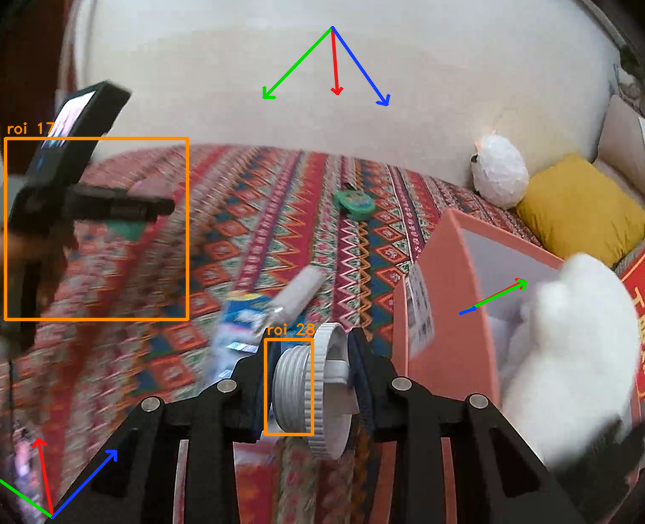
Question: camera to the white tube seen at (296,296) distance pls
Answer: 26.5cm.

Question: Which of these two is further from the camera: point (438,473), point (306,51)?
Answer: Point (306,51).

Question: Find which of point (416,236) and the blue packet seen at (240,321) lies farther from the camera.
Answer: Point (416,236).

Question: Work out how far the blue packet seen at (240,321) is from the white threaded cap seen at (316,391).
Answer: 19.3cm.

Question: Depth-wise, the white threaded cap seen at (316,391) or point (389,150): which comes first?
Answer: The white threaded cap seen at (316,391).

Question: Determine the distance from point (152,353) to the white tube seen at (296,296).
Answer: 15.9cm.

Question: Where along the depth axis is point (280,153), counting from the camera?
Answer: 54.1cm.

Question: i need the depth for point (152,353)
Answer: 20.8cm.

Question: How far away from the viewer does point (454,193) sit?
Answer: 54.3cm.

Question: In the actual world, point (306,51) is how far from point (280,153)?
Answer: 25.0cm.

